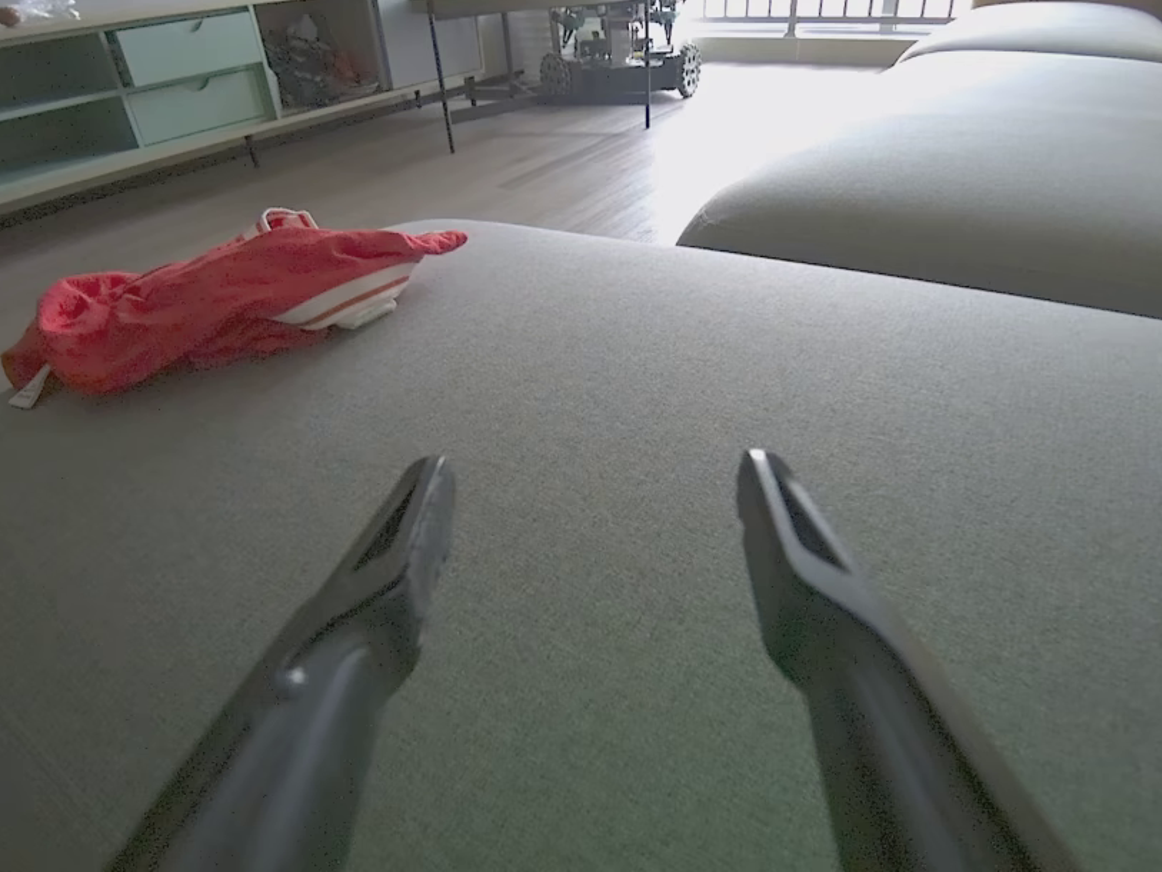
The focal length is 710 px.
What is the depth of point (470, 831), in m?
0.197
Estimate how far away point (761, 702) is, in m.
0.210
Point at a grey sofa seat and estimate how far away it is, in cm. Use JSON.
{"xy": [1049, 176], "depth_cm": 66.5}
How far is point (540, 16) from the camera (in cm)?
323.7
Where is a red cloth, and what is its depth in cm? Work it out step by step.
Pixel: (122, 323)
Endpoints: (221, 247), (247, 355)
Span in the image = √((247 − 221)² + (355 − 247)²) = 111 px
True span ≈ 6.5 cm
Depth = focal length × true span ÷ span in the image = 710 × 6.5 ÷ 111 = 41.6 cm
